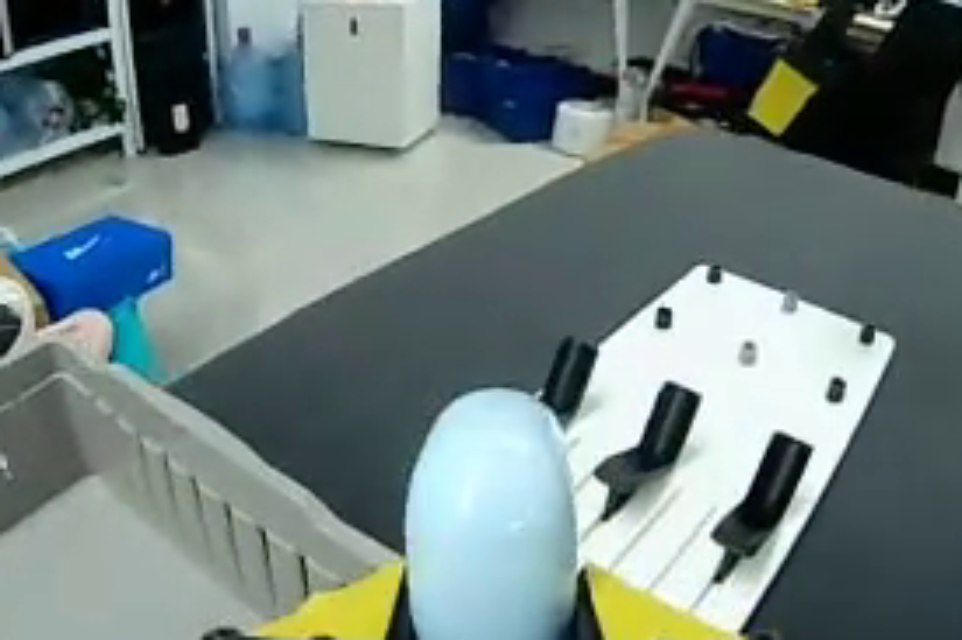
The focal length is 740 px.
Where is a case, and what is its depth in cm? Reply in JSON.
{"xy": [491, 547], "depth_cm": 9.2}
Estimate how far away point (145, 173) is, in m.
2.760
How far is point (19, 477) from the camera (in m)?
0.299
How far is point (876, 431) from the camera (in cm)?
39.0
